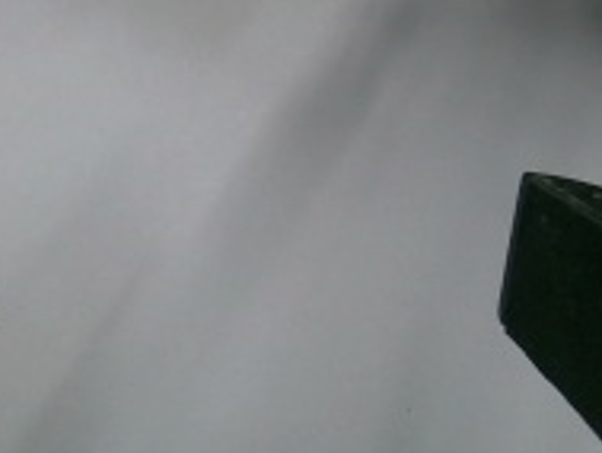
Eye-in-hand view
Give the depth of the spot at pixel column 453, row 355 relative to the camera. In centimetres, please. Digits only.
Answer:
21.0
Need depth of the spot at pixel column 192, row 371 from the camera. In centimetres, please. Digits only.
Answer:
17.6
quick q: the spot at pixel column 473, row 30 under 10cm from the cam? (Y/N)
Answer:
N
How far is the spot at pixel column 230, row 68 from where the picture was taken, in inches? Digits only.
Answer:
8.8
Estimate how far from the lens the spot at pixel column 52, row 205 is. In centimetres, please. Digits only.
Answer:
17.9
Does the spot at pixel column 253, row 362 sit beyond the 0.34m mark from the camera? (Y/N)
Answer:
N
